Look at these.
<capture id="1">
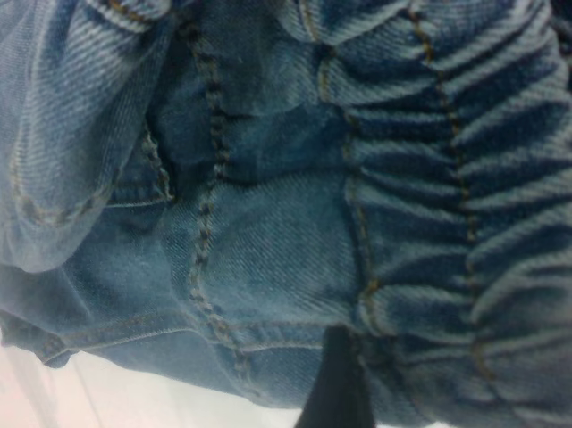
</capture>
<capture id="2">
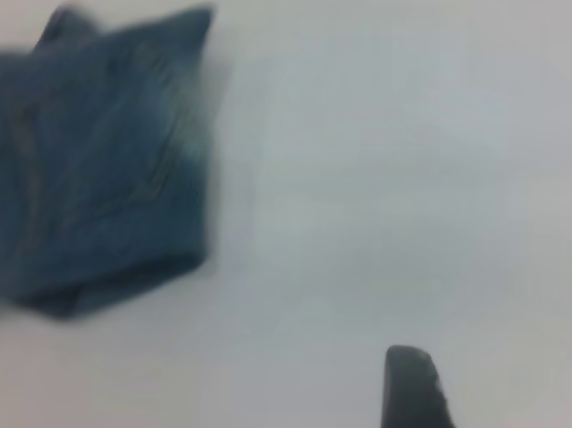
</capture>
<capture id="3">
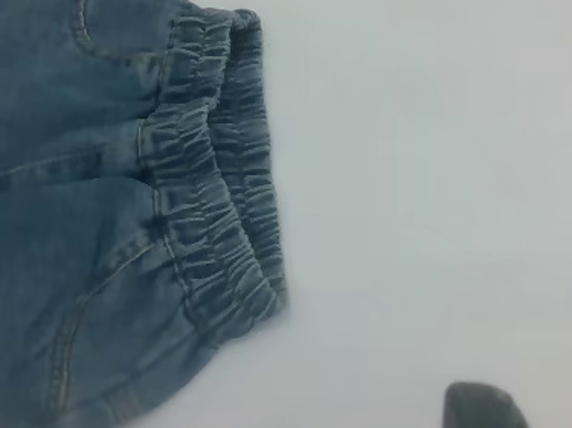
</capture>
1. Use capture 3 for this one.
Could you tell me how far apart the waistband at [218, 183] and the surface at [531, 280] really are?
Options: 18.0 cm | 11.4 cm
18.0 cm
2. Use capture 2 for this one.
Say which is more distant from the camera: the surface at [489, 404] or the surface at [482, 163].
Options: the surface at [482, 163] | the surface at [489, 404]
the surface at [482, 163]
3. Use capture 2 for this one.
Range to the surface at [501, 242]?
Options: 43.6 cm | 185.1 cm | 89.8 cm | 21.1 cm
43.6 cm
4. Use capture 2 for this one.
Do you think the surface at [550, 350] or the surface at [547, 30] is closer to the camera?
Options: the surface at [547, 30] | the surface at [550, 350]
the surface at [550, 350]
